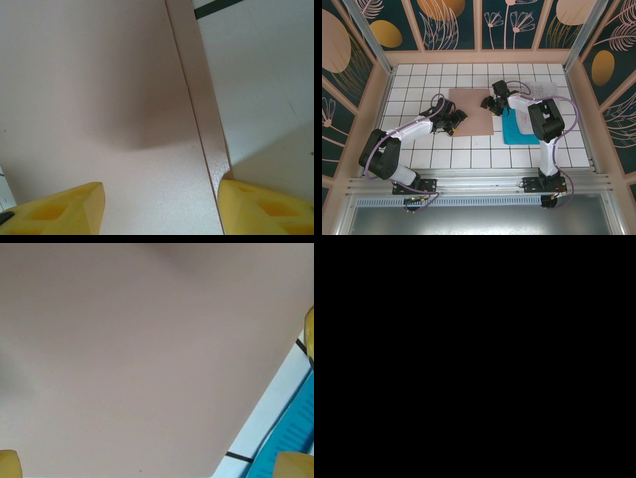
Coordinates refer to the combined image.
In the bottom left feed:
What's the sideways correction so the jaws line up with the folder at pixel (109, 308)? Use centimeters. 1.5cm to the left, more or less.
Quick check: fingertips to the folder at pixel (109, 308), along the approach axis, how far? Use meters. Around 0.064m to go.
